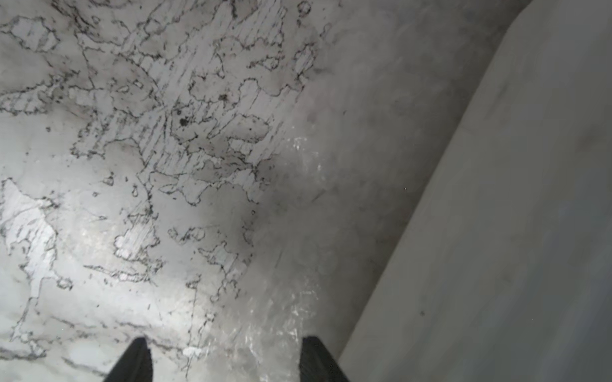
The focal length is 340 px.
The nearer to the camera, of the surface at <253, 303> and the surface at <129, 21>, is the surface at <129, 21>.
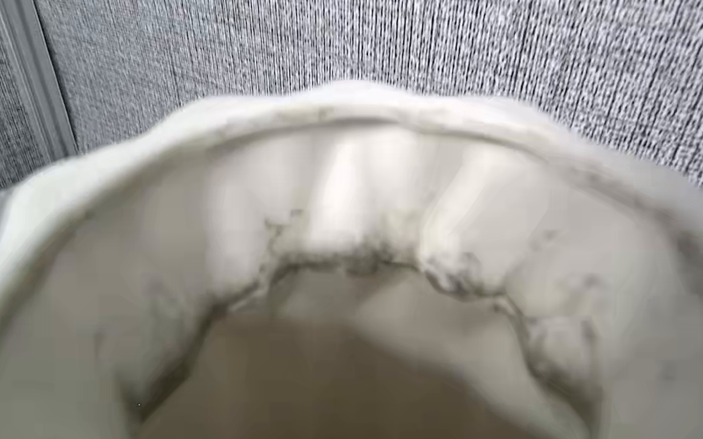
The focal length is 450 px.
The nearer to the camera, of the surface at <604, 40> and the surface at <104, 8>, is the surface at <604, 40>.
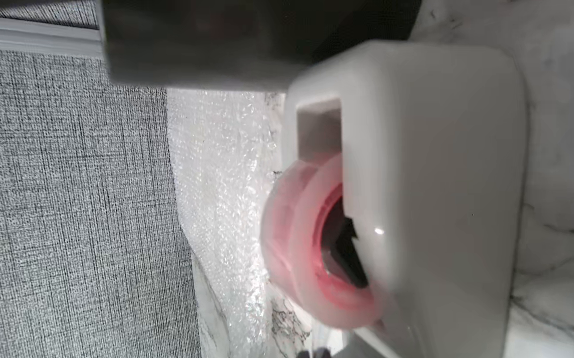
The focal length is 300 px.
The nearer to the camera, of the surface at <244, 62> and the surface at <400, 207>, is the surface at <400, 207>.
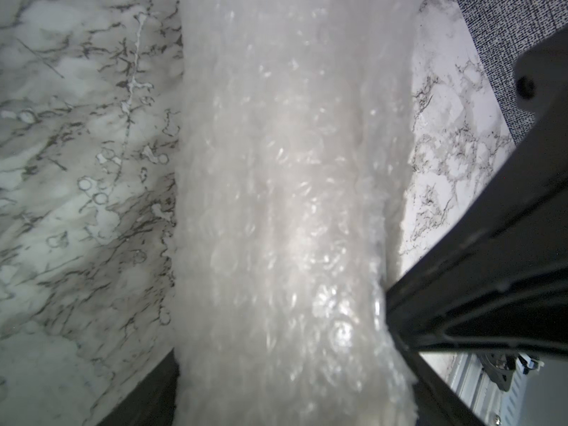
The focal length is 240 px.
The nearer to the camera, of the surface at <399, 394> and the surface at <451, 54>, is the surface at <399, 394>.
